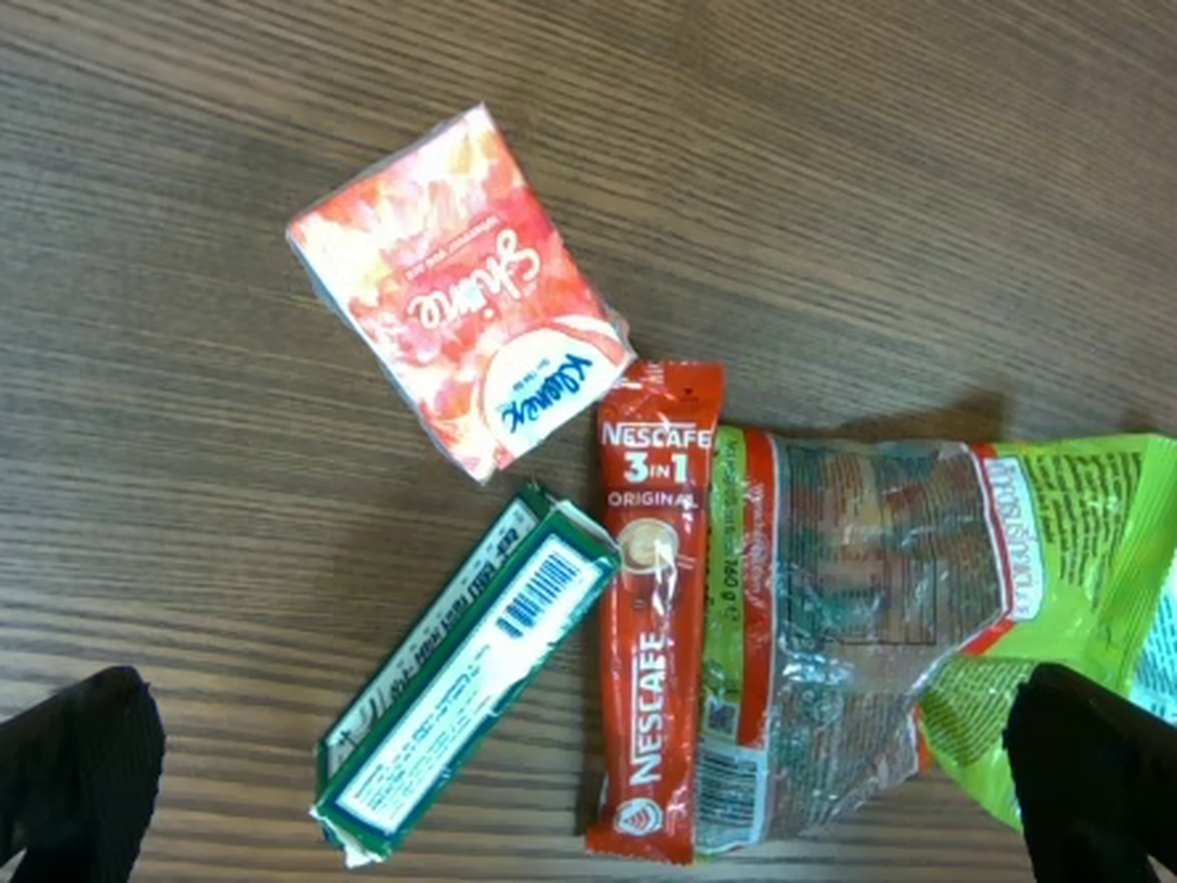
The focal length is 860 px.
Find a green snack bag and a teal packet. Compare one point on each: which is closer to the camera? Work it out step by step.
Green snack bag: at (1091, 498), depth: about 25.8 cm
Teal packet: at (525, 588), depth: about 20.9 cm
Comparison: 20.9 < 25.8
Closer to the camera: teal packet
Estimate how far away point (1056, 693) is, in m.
0.087
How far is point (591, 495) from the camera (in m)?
0.246
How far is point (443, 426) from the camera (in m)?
0.198
